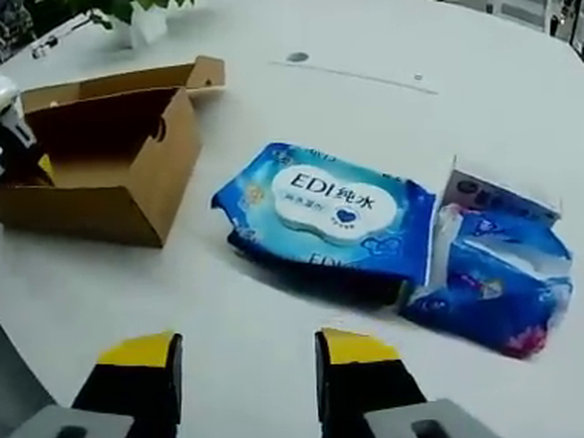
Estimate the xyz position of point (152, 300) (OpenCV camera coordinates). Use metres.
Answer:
(-0.122, 0.075, 0.264)

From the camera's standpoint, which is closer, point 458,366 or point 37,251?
point 458,366

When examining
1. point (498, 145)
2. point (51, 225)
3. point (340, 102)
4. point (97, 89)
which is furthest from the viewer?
point (97, 89)

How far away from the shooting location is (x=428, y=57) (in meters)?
0.499

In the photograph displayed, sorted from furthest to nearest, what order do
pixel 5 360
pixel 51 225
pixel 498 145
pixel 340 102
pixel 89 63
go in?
pixel 89 63 → pixel 340 102 → pixel 498 145 → pixel 51 225 → pixel 5 360

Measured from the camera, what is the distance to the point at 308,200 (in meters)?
0.268

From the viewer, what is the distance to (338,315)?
0.250 metres

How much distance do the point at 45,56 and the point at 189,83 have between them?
1063 mm

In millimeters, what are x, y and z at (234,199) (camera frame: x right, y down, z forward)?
(-48, -17, 266)

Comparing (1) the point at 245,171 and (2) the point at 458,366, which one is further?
(1) the point at 245,171

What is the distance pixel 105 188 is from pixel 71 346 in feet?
0.511

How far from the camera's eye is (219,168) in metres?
0.362

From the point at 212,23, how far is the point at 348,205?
2.270ft

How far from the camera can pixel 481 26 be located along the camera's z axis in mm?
613

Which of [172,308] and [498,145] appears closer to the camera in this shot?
[172,308]

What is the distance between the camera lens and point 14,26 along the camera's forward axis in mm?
3206

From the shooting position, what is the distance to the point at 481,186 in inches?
9.68

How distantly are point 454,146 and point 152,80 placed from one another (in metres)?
0.459

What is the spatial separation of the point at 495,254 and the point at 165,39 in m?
0.812

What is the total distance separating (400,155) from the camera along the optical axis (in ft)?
1.157

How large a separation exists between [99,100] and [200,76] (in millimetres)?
136

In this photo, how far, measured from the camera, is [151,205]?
0.268 meters

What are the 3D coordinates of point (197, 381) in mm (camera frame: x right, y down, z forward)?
(-68, 127, 220)
